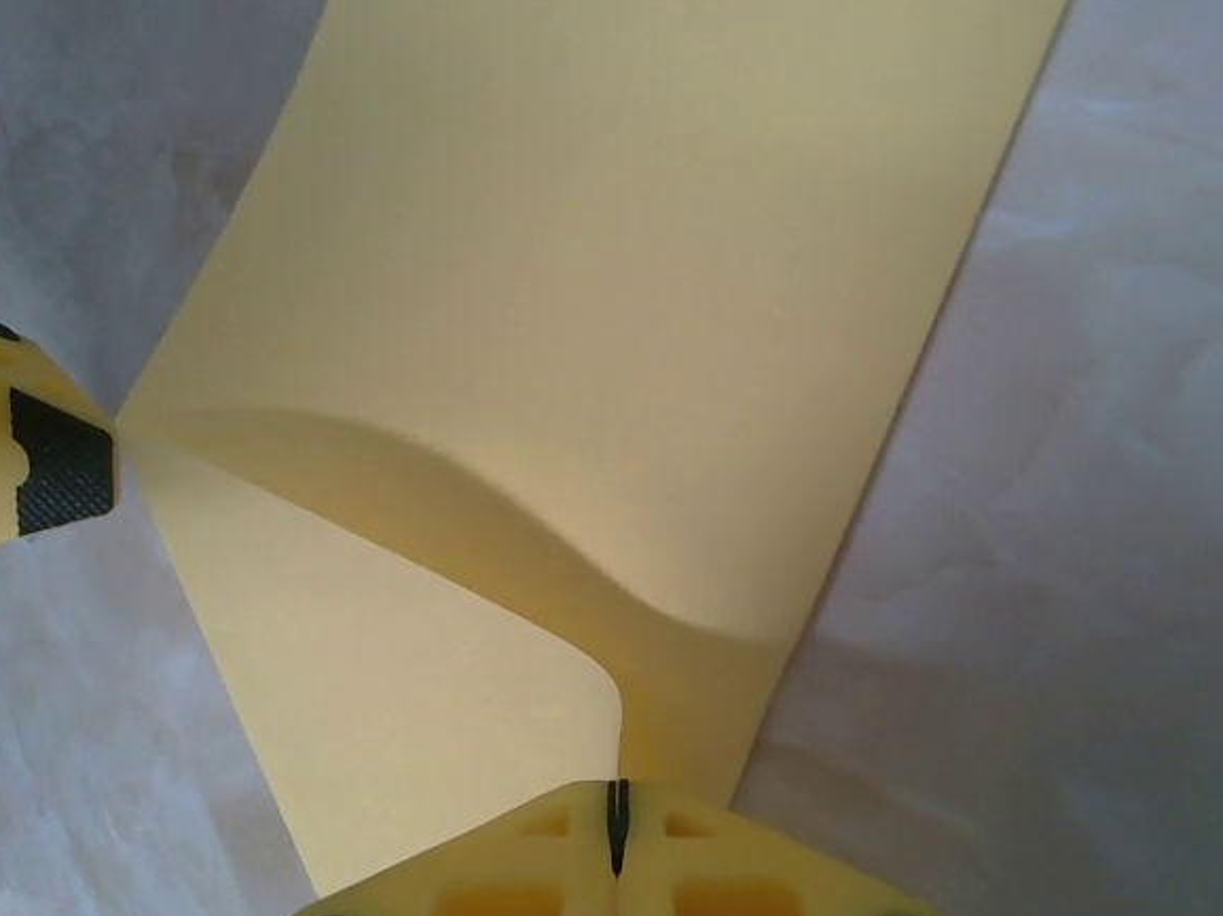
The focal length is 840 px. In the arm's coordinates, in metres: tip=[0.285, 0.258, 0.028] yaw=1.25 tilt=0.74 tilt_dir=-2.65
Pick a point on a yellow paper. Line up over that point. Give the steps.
Yellow paper: pixel (561, 305)
Where the gripper would land: (690, 791)
Offset right in the picture ~ -0.020 m
Offset up in the picture ~ 0.066 m
Picture right, in the arm's axes = (cos(yaw), sin(yaw)) = (cos(1.25), sin(1.25)) = (0.315, 0.949)
Picture up, in the arm's axes = (-sin(yaw), cos(yaw)) = (-0.949, 0.315)
Move = offset right * picture right + offset up * picture up = -0.020 * (0.315, 0.949) + 0.066 * (-0.949, 0.315) = (-0.069, 0.002) m
Target = tip + move = (0.285, 0.258) + (-0.069, 0.002) = (0.216, 0.260) m
Distance to move = sqrt((-0.069)**2 + 0.002**2) = 0.069 m
Lined up already (within 0.02 m)? 0.069 >= 0.02, so no
